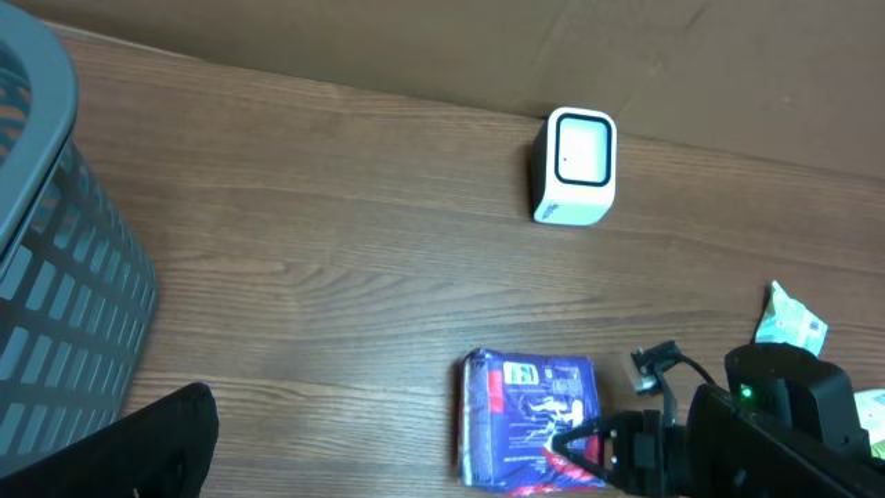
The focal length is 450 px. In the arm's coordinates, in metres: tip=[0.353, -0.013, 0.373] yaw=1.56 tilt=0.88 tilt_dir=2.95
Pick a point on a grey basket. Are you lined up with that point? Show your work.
Grey basket: pixel (78, 275)
Going straight down, the gripper lands at: (356, 433)
Offset right in the picture ≈ -0.192 m
Offset up in the picture ≈ 0.088 m
Picture right, in the arm's axes = (cos(yaw), sin(yaw)) = (cos(1.56), sin(1.56)) = (0.011, 1.000)
Picture up, in the arm's axes = (-sin(yaw), cos(yaw)) = (-1.000, 0.011)
Move = offset right · picture right + offset up · picture up = -0.192 · (0.011, 1.000) + 0.088 · (-1.000, 0.011) = (-0.090, -0.191) m
Target = tip + move = (0.353, -0.013) + (-0.090, -0.191) = (0.263, -0.204) m
Distance to move = √((-0.090)² + (-0.191)²) = 0.211 m
Lined up (within 0.02 m)? 0.211 ≥ 0.02, so no
